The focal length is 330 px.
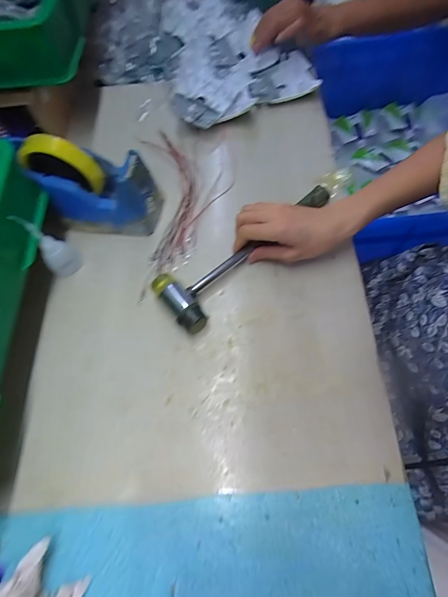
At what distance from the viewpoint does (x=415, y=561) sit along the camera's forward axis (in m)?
0.29

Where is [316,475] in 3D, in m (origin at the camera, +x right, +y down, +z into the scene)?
(0.092, 0.176, 0.323)

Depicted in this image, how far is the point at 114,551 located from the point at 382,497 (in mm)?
259

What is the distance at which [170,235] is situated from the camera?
442 mm

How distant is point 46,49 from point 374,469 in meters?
0.61

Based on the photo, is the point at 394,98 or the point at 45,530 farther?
the point at 394,98

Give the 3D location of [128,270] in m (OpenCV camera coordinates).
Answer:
(-0.127, -0.037, 0.434)

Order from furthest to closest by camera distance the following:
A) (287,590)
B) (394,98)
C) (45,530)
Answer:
1. (394,98)
2. (45,530)
3. (287,590)

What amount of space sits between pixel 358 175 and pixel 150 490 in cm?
72.4

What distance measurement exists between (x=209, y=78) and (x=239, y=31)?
0.11 meters

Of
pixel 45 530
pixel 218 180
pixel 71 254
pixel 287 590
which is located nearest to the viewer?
pixel 287 590

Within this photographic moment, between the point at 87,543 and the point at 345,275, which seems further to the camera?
the point at 345,275

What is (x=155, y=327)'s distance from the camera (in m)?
0.40

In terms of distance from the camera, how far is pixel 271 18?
0.49 metres

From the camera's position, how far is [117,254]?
1.455ft

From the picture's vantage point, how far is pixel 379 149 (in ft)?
2.43

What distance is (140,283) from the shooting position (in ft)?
1.40

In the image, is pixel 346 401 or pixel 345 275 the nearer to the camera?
pixel 346 401

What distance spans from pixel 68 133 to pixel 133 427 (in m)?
0.50

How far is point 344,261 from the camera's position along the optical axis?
405mm

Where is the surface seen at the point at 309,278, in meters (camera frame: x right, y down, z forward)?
(0.107, -0.026, 0.406)

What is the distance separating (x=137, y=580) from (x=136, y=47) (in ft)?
2.54

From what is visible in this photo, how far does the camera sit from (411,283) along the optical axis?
0.45 m
